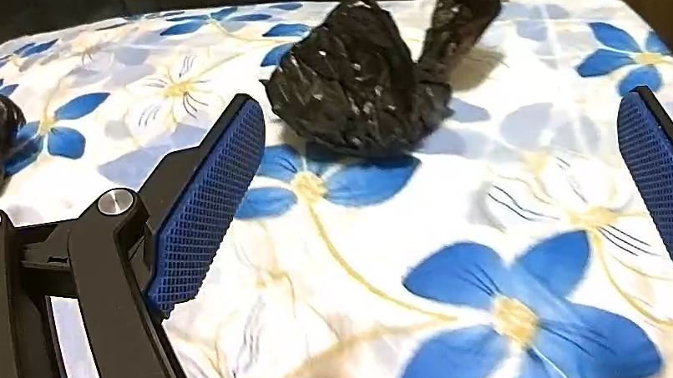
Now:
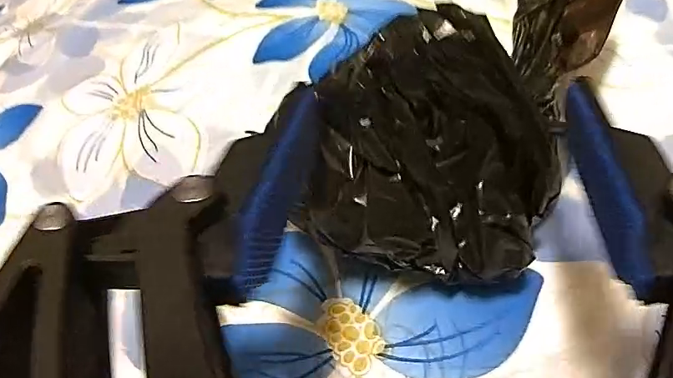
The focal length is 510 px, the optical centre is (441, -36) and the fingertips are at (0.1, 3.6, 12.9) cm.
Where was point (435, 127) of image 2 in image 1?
[355, 58]
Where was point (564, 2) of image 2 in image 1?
[460, 24]
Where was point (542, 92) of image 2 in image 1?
[430, 65]
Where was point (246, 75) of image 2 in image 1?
[255, 72]
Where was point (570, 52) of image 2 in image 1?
[458, 51]
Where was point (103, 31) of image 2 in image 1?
[152, 50]
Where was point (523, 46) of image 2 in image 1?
[426, 47]
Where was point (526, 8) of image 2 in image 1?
[434, 27]
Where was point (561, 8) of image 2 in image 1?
[457, 28]
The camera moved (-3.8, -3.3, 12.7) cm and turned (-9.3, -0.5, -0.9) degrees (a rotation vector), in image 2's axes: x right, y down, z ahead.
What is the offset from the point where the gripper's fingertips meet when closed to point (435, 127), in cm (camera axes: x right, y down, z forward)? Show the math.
Match in image 1: (355, 58)
Lens distortion: small
Without the rotation = (355, 58) rotated by (9.3, 0.5, 0.9) degrees = (360, -27)
Shift in y = -27 − 127 = -154 px
Pixels from centre = -27 − (-36) = 9 px
Depth = (focal length × move down − pixels from centre × move ahead) ÷ shift = (510 × (-3.3) − 9 × 12.7) ÷ (-154) = (-1683 − 114.3) ÷ (-154) = -1797.3 ÷ (-154) = 11.7 cm
Right of the camera = (x − centre x) × depth ÷ focal length = (435 − 441) × 11.7 ÷ 510 = -0.1 cm
Down from the camera = (y − centre y) × depth ÷ focal length = (127 − (-36)) × 11.7 ÷ 510 = 3.7 cm
Offset = (right, down, depth) − fingertips = (-0.1, 3.7, 11.7) − (0.1, 3.6, 12.9) = (-0.2, 0.1, -1.2) cm
If I closed now, would that point be between the fingertips? yes
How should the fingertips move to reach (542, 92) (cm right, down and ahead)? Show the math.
Match in image 1: (430, 65)
Lens distortion: small
Without the rotation = (430, 65) rotated by (9.3, 0.5, 0.9) degrees = (434, -19)
Shift in y = -19 − 92 = -111 px
Pixels from centre = -19 − (-36) = 17 px
Depth = (focal length × move down − pixels from centre × move ahead) ÷ shift = (510 × (-3.3) − 17 × 12.7) ÷ (-111) = (-1683 − 215.9) ÷ (-111) = -1898.9 ÷ (-111) = 17.1 cm
Right of the camera ≈ 3.5 cm
Down from the camera ≈ 4.4 cm
Offset = (right, down, depth) − fingertips = (3.5, 4.4, 17.1) − (0.1, 3.6, 12.9) = (3.4, 0.8, 4.2) cm
If I closed now, would that point be between the fingertips? no
